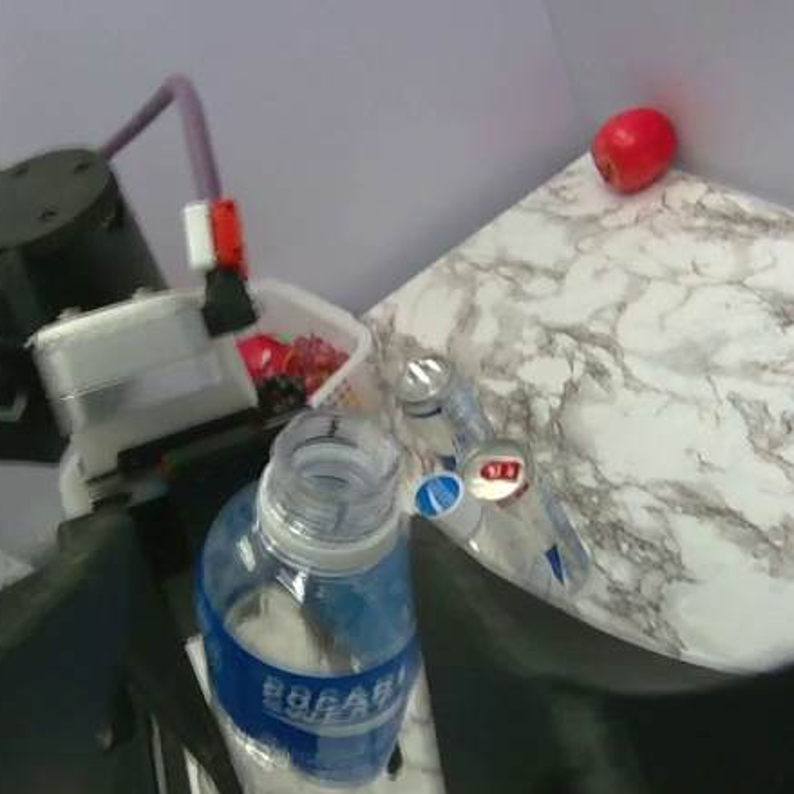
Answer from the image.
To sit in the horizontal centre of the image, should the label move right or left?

right

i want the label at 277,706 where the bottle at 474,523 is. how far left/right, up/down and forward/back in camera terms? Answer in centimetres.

right 9.6, up 2.4 and forward 18.5

